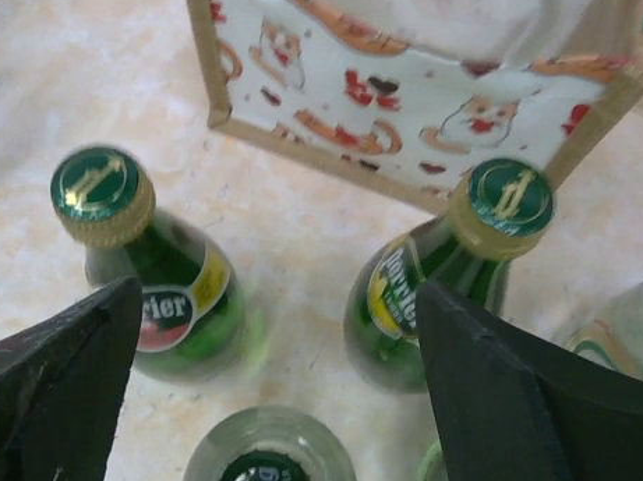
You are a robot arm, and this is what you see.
Which has the lower depth value, point column 449, row 216 or point column 348, row 279?
point column 449, row 216
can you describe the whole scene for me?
two capped green glass bottles stand on a light, marbled-looking surface, with more glass items partly visible along the bottom and right edges. behind them is something white with a tan border, printed with santa faces, candy canes and little hearts. two dark gripper fingers come in from the lower left and lower right.
Depth to the point at column 405, row 105, please. [centimeters]
26.9
I'm wondering how far point column 490, row 42 is from the point at column 405, row 105. [centimeters]
15.8
Need depth of point column 163, row 201 from the camera. [centimeters]
35.2
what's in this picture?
a couple of small green glass bottles with green and gold caps stand on a pale mottled surface, with two dark gripper fingers reaching in from the bottom.
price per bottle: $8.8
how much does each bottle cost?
each bottle costs $8.8.
